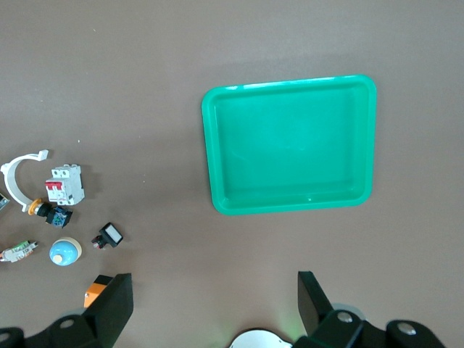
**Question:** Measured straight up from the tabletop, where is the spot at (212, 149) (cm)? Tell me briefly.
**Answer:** Its height is 1.9 centimetres.

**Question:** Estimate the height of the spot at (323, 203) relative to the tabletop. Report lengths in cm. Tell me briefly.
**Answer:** It's 2.6 centimetres up.

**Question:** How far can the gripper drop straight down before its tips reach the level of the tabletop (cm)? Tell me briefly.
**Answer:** The tips are 43.5 centimetres up.

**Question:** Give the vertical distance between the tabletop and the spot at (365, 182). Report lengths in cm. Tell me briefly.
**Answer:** It's 2.1 centimetres up.

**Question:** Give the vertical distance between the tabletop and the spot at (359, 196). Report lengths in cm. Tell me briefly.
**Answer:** It's 2.6 centimetres up.

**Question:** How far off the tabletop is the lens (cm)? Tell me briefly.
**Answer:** It's 57.5 centimetres up.

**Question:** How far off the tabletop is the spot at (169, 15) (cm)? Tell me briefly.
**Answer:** It's 0.0 centimetres up.

